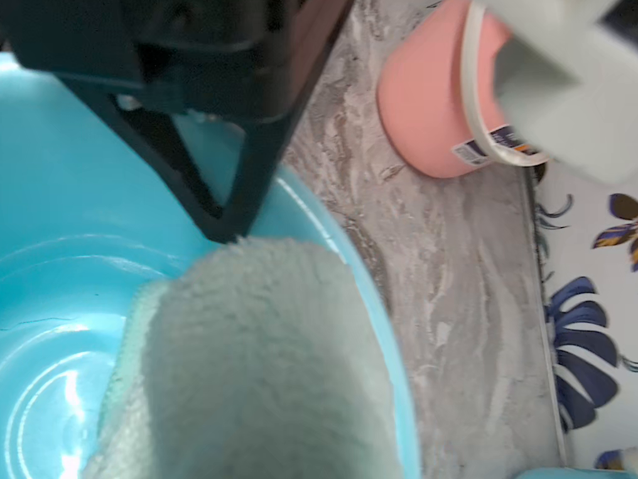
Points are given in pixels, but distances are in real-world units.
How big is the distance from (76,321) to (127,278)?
0.037 meters

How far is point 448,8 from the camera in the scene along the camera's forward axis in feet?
1.603

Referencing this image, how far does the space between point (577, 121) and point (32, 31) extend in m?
0.098

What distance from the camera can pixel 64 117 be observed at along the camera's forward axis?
119mm

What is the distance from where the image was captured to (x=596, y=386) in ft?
2.142

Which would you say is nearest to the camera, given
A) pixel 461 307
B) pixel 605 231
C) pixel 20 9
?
pixel 20 9

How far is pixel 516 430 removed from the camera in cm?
57.0

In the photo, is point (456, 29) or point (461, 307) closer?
point (456, 29)

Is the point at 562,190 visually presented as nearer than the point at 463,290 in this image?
No

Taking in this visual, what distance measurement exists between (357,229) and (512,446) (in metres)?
0.324

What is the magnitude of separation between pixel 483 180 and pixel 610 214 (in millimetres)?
187

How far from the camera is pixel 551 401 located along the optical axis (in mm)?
644

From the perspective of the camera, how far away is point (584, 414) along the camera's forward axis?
2.146 ft

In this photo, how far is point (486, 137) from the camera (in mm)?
484

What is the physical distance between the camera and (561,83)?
8.3 cm

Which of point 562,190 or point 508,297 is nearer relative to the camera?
point 508,297

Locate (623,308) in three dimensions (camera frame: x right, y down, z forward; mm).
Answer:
(409, 92, 657)

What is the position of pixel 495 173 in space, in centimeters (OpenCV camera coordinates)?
(26.6, -9.3, 72.9)

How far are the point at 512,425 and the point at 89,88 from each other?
609 mm

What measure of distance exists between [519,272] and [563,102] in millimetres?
659

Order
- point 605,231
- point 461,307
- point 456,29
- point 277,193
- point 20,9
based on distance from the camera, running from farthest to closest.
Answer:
point 605,231 → point 461,307 → point 456,29 → point 277,193 → point 20,9

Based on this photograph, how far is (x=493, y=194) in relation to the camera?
704 millimetres

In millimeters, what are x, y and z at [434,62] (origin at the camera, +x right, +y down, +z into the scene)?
(117, -175, 497)
